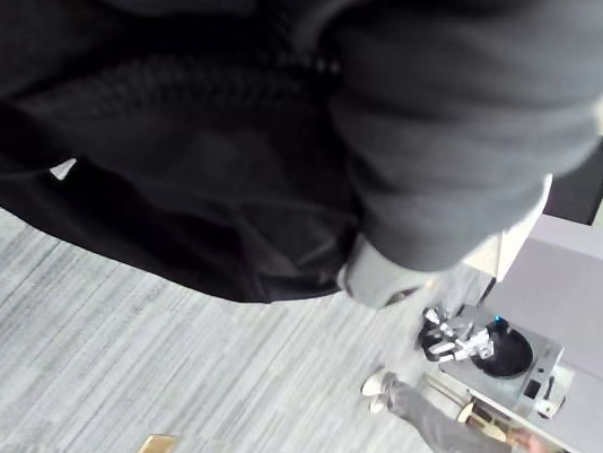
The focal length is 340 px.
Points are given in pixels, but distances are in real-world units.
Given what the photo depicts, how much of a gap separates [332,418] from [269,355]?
790 millimetres

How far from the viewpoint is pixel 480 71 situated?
0.05 meters

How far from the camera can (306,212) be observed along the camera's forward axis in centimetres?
8.8

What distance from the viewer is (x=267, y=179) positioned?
3.15 inches

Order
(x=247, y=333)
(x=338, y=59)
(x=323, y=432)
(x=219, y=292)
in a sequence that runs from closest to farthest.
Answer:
(x=338, y=59) < (x=219, y=292) < (x=247, y=333) < (x=323, y=432)

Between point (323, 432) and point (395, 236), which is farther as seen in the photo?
point (323, 432)

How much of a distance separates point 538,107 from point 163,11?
2.67 inches

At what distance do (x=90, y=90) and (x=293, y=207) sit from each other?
5.3 cm

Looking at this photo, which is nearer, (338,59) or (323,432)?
(338,59)

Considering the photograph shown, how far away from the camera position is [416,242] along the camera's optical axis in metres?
0.07

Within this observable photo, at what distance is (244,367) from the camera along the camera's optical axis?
1.12 metres

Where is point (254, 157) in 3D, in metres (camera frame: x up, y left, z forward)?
(0.016, 0.011, 0.079)

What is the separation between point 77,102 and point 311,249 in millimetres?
65

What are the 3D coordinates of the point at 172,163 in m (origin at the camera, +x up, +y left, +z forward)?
(0.015, 0.030, 0.079)

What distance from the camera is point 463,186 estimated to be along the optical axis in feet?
0.20

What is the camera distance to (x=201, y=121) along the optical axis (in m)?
0.08

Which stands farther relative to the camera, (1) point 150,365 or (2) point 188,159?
(1) point 150,365

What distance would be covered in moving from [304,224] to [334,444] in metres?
2.12

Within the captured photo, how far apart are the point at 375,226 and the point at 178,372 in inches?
41.58

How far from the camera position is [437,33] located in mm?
48

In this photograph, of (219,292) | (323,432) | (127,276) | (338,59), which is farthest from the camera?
(323,432)

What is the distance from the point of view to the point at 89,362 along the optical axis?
0.84m

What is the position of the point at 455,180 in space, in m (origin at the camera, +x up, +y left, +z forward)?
(0.008, -0.027, 0.061)
